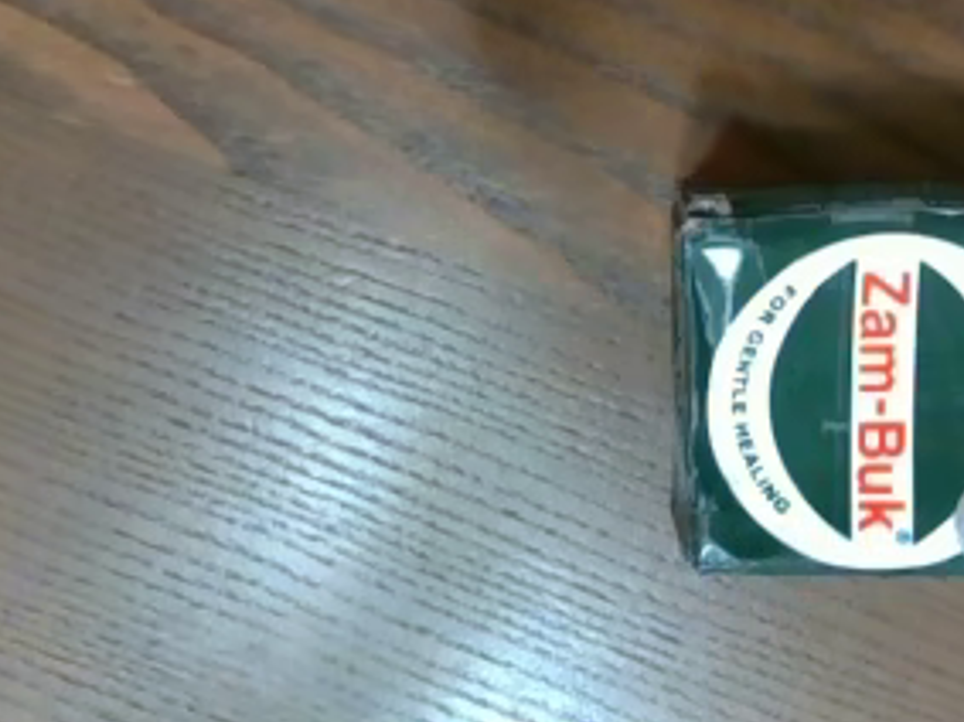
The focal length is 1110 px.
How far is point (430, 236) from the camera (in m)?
0.20
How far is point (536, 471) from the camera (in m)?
0.21
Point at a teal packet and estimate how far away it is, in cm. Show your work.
Location: (880, 332)
Edges: (883, 192), (883, 570)
Size in pixels = 570 - 192 = 378 px
Actual size ≈ 6.2 cm
Depth = focal length · actual size / size in pixels = 1110 · 6.2 / 378 = 18.2 cm
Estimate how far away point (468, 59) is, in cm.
19.7
